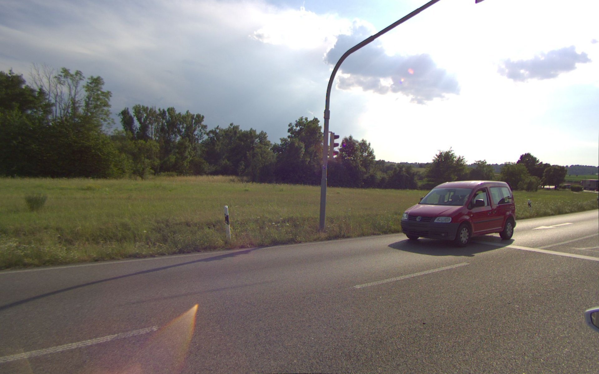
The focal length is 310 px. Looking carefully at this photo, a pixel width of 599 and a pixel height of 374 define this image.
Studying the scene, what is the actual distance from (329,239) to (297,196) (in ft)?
27.7

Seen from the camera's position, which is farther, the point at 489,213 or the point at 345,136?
the point at 345,136

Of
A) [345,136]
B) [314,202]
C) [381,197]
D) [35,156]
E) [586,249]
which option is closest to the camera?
[586,249]

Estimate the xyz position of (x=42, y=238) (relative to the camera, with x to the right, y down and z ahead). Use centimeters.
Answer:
(-582, 107, 690)

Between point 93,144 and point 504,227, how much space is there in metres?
42.9

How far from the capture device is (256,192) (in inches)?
724

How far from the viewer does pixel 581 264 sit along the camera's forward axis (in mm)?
6386

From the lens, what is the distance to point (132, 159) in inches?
1655

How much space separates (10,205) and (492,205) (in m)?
14.4

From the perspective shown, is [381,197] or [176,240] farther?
[381,197]

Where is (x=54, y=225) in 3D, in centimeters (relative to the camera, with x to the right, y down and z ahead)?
(-619, 86, 768)

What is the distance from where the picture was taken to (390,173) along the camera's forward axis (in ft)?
208

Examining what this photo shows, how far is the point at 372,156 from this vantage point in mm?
62926

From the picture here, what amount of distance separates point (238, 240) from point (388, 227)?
5.69 meters

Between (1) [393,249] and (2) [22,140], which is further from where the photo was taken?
(2) [22,140]

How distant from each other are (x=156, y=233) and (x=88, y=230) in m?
1.56

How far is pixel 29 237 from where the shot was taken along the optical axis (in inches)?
273

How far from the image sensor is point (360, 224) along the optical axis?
10.6 metres

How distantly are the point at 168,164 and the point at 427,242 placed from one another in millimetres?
76957

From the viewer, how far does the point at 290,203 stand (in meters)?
14.1

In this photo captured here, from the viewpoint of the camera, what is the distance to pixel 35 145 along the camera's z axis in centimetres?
3536

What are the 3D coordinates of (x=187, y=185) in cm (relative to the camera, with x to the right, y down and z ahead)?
(-697, -24, 1871)

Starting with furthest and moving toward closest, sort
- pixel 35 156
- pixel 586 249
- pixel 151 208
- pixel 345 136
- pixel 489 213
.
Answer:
pixel 345 136 → pixel 35 156 → pixel 151 208 → pixel 489 213 → pixel 586 249
